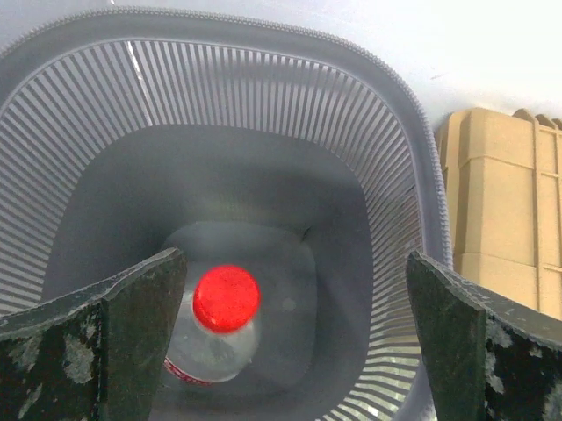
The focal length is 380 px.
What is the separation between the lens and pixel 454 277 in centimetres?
10.8

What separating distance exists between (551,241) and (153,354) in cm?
29.8

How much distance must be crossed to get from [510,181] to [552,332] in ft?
0.90

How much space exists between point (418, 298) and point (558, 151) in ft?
0.92

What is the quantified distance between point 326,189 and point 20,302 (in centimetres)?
22.9

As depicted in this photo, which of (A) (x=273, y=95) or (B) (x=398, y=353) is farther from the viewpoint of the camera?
(A) (x=273, y=95)

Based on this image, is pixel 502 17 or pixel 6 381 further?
pixel 502 17

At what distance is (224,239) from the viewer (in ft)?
1.28

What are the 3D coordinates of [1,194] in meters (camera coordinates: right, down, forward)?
(-0.155, -0.009, 0.222)

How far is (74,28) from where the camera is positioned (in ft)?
0.74

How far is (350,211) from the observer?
12.30 inches

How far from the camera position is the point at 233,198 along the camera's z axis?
0.38 m

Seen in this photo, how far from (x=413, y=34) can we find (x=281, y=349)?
30.4cm

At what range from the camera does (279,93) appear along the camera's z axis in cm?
27.7

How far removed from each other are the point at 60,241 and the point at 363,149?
0.22 m

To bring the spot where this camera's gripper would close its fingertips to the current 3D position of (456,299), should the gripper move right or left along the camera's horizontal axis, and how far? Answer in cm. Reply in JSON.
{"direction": "right", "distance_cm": 4.0}

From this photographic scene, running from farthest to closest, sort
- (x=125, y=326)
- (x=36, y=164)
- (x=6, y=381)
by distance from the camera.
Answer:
(x=36, y=164), (x=125, y=326), (x=6, y=381)

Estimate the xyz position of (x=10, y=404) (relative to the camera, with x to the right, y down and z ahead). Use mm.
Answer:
(-46, 33, 68)

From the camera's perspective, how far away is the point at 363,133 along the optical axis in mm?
266

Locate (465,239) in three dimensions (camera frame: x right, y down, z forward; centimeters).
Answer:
(14.4, 2.2, 28.5)

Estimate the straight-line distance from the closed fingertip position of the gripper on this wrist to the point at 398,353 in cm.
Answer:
8.9

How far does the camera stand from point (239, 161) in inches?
13.70

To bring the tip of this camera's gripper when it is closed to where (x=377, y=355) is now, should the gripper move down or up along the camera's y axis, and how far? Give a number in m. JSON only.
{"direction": "down", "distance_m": 0.065}

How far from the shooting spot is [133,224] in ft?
1.12

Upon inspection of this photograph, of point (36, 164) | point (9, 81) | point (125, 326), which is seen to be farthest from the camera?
point (36, 164)

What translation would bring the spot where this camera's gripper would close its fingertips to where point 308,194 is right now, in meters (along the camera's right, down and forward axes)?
(0.020, -0.033, 0.200)

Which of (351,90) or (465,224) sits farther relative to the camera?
(465,224)
